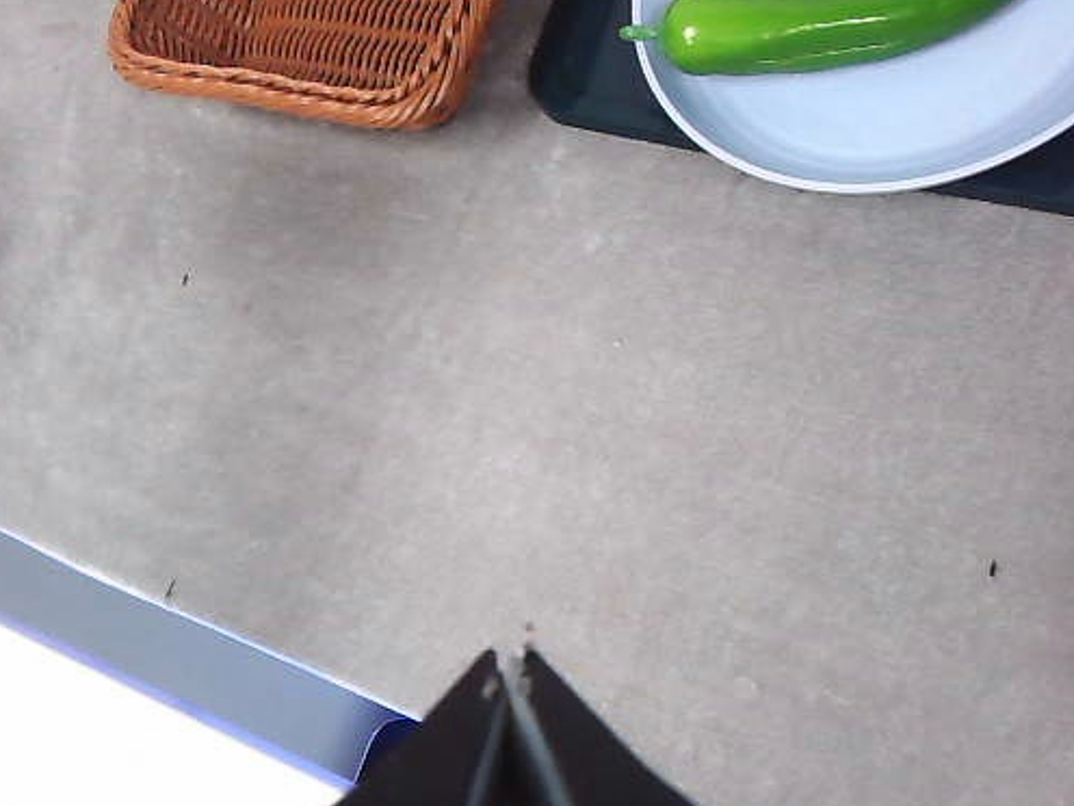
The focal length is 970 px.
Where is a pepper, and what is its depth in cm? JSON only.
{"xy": [724, 29], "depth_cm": 37.0}
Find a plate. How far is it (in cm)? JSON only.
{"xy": [947, 111], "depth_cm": 36.8}
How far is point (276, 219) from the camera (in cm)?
48.2
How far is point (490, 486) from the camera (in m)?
0.41
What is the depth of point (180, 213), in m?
0.51
